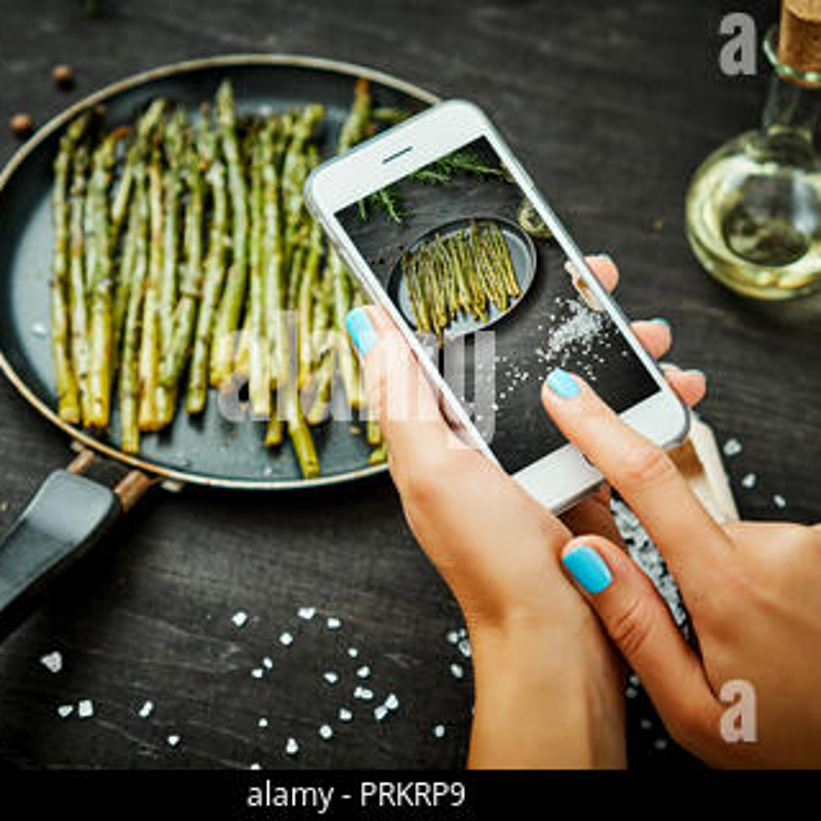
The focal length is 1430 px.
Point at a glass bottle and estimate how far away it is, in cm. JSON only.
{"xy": [776, 193], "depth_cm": 66.2}
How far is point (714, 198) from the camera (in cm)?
66.8
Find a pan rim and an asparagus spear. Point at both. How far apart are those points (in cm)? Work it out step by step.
Pan rim: at (47, 134), depth ≈ 68.2 cm
Asparagus spear: at (62, 273), depth ≈ 66.5 cm
Offset in the image plane ≈ 6.8 cm
Depth offset = 68.2 - 66.5 = 1.7 cm
Straight-line distance = √(offset in the image plane² + depth offset²) = √(6.8² + 1.7²) = 7.0 cm
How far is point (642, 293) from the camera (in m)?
0.672
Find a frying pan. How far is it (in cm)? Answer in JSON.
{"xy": [34, 378], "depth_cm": 65.1}
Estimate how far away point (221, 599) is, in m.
0.624
